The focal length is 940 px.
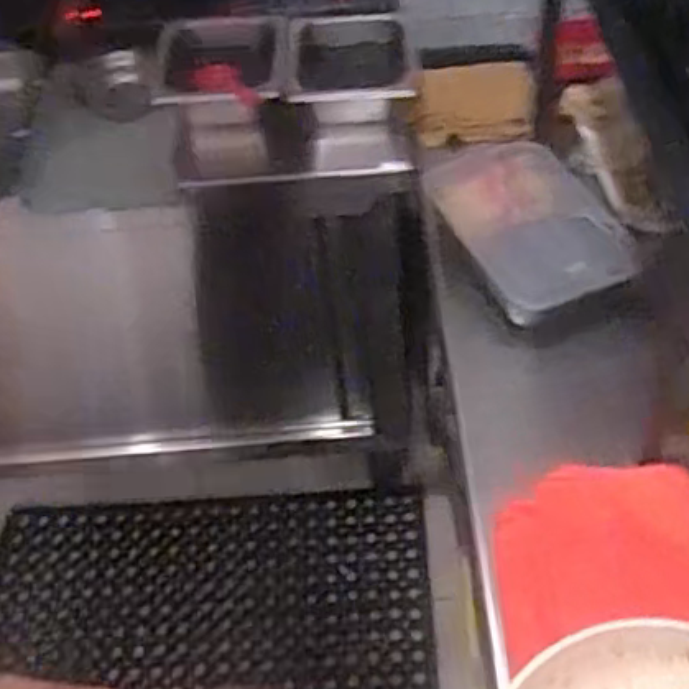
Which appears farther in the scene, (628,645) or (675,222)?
(675,222)

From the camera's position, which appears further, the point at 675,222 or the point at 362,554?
the point at 362,554

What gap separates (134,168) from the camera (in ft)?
3.85

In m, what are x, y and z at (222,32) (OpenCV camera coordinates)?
(-0.159, -0.408, 1.207)

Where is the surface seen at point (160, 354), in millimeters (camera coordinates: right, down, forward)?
(-302, 14, 1575)

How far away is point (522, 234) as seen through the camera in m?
0.96

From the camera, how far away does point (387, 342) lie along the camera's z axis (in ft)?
4.88

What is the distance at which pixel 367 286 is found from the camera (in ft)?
4.61

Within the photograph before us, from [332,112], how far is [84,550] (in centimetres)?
100.3

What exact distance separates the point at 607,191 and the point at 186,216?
1.731 ft

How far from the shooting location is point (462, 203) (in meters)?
1.05

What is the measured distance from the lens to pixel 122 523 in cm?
175.4

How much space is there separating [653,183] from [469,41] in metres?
0.83

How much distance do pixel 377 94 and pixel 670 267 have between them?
0.41 meters

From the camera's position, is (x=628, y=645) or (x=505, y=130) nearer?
(x=628, y=645)

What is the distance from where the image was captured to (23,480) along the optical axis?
1674mm

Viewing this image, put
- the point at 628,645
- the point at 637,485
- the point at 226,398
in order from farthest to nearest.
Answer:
the point at 226,398 > the point at 637,485 > the point at 628,645

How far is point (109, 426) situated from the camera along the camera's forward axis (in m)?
1.64

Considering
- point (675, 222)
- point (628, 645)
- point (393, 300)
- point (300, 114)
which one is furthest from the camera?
point (393, 300)

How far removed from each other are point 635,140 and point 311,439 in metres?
0.83

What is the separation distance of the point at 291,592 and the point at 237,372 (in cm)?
40.4

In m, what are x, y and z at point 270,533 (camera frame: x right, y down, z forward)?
(-0.130, 0.334, 1.722)

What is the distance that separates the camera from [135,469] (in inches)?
64.47
